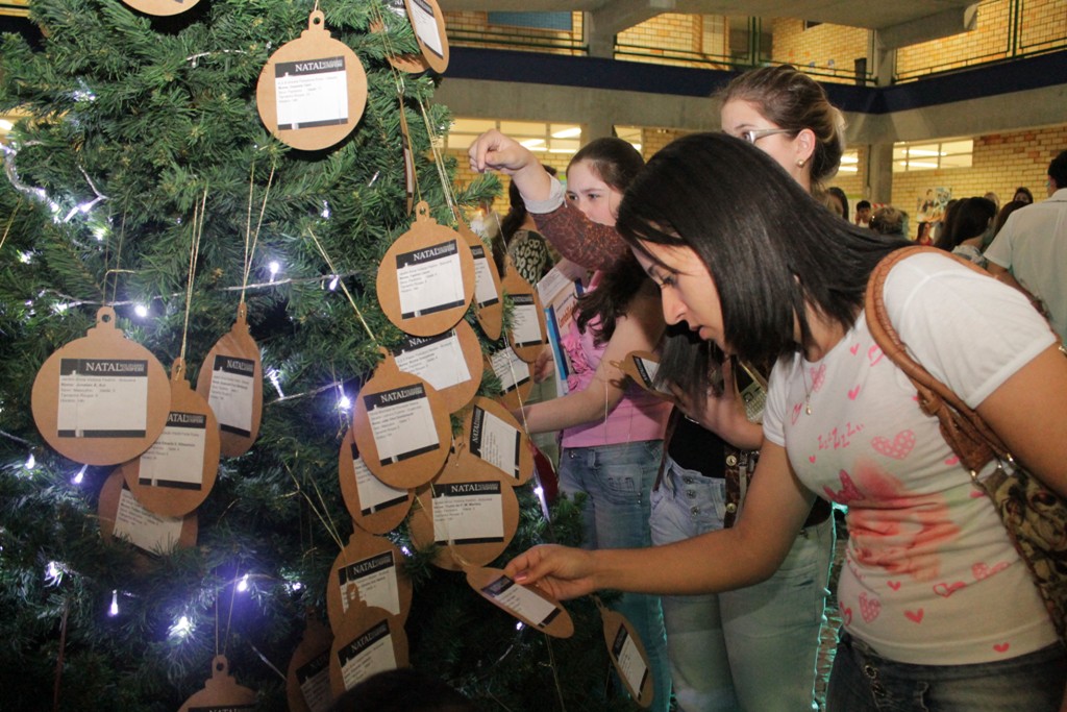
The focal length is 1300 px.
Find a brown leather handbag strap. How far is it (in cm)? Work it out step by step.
Position in the image: (924, 383)
Opposite edges: (877, 265), (979, 468)
Size in the image = √((979 - 877)² + (468 - 265)²) = 227 px
True size ≈ 25.7 cm
Distance = focal length · true size / size in the image = 1300 · 25.7 / 227 = 147.2 cm
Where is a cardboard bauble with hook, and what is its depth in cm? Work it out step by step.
Position in the image: (101, 396)
Opposite edges: (79, 461), (115, 311)
Size in the image = √((115 - 79)² + (461 - 311)²) = 154 px
True size ≈ 18.4 cm
Distance = focal length · true size / size in the image = 1300 · 18.4 / 154 = 155.3 cm
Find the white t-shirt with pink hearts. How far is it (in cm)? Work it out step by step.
Position in the image: (915, 475)
Opposite edges: (898, 264), (937, 664)
Size in the image = √((937 - 898)² + (664 - 264)²) = 402 px
True size ≈ 47.5 cm
Distance = focal length · true size / size in the image = 1300 · 47.5 / 402 = 153.6 cm
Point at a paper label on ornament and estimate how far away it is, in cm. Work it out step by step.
Position in the image: (102, 398)
Opposite edges: (58, 402), (147, 393)
Size in the image = √((147 - 58)² + (402 - 393)²) = 89 px
True size ≈ 10.6 cm
Distance = focal length · true size / size in the image = 1300 · 10.6 / 89 = 154.8 cm
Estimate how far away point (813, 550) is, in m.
2.137
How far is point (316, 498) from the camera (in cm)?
165.7
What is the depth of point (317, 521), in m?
1.669
